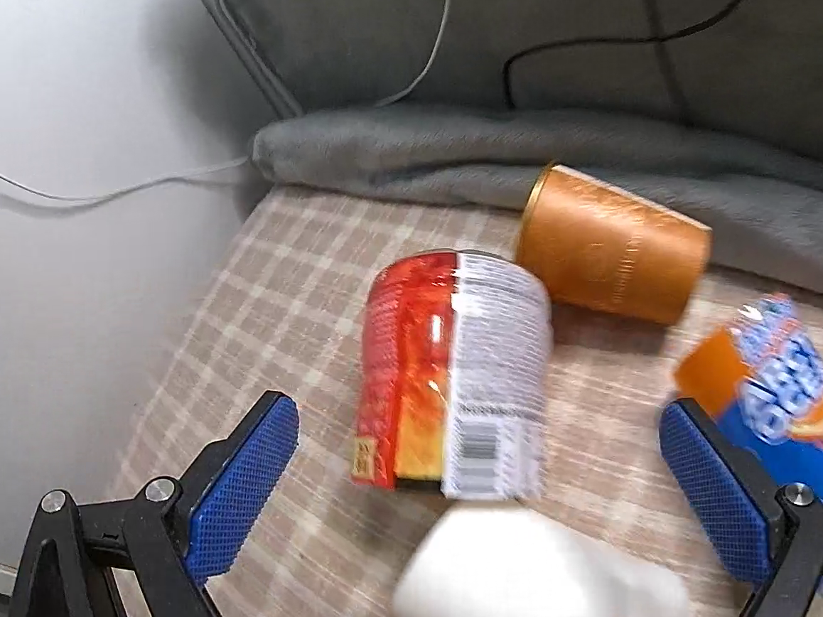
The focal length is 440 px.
**To move the blue-orange packet at column 792, row 401 toward the frame edge it is already nearest, should the wrist yaw left or right?**
left

**In which direction, right or left, would the blue-orange packet at column 792, row 401 travel across the frame if it were taken away from the middle?**
right

